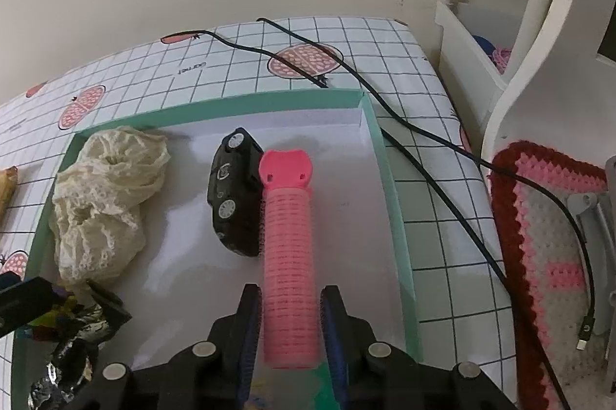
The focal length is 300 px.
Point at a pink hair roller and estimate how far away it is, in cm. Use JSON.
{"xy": [290, 305], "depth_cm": 11.4}
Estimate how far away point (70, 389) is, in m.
0.099
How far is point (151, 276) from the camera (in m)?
0.154
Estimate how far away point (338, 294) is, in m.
0.108
